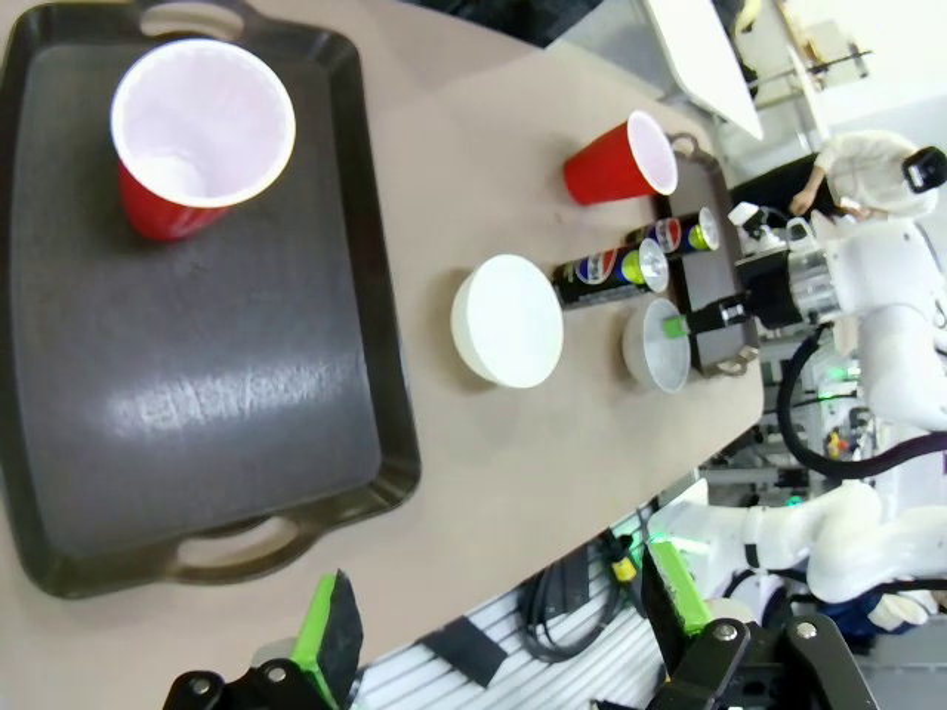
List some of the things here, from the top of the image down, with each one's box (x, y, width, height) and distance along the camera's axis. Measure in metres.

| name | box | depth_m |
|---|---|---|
| black serving tray | [0, 0, 420, 596] | 0.315 |
| red plastic cup | [111, 38, 185, 203] | 0.288 |
| red plastic cup | [564, 111, 114, 95] | 0.509 |
| black serving tray | [656, 133, 103, 243] | 0.816 |
| black soda can | [624, 207, 95, 52] | 0.583 |
| black soda can | [552, 240, 117, 69] | 0.489 |
| white bowl | [451, 254, 113, 135] | 0.443 |
| white bowl | [621, 297, 70, 96] | 0.623 |

